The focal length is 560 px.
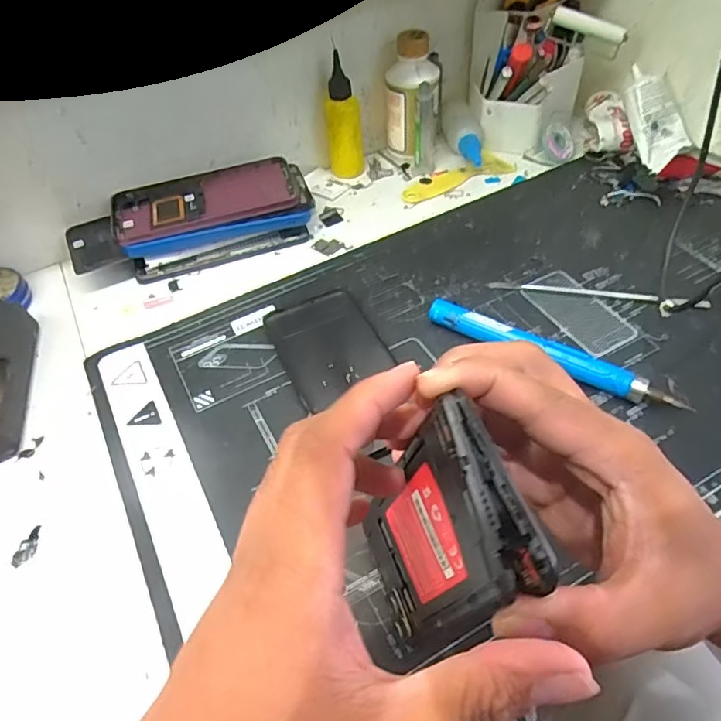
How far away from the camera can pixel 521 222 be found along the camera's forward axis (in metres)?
0.527

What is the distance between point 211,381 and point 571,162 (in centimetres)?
43.9

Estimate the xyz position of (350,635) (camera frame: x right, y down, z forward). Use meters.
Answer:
(-0.003, 0.082, 0.167)

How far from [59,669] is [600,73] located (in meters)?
0.704

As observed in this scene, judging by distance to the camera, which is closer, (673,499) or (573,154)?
(673,499)

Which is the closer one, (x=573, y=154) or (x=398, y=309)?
(x=398, y=309)

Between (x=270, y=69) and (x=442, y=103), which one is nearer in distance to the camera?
(x=270, y=69)

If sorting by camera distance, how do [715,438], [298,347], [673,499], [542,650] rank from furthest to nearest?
[298,347]
[715,438]
[673,499]
[542,650]

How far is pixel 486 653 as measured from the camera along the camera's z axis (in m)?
0.161

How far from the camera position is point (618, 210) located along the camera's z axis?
528 mm

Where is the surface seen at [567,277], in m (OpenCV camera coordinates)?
(0.176, -0.071, 0.475)

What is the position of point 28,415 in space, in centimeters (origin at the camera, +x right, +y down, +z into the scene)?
(-25.1, 4.2, 42.1)

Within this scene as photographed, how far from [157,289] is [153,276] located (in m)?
0.017

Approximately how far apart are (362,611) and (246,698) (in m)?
0.167

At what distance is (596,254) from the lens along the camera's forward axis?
1.624 feet

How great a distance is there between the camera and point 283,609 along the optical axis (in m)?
0.163

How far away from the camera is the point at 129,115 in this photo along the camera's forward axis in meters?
0.507

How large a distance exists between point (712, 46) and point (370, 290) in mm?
388

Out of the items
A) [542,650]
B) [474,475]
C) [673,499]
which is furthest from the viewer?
[673,499]

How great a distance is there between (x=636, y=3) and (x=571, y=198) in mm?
210

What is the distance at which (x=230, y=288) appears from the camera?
506 millimetres

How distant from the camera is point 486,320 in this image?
424 millimetres

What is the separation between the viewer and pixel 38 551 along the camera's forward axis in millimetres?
355
